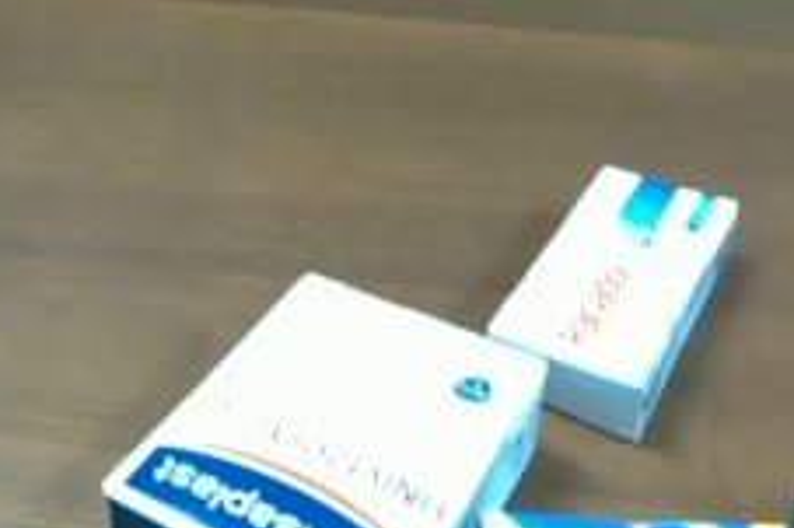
Q1. Suppose two grippers wait at opposite side edges of the image. Which one, left or right, has the longer reach to the white-and-red box at (617, 298)?
A1. Left.

Q2. Dragging the white-and-red box at (617, 298) to the right in the image: away from the centre or toward the centre?
A2. Away from the centre.

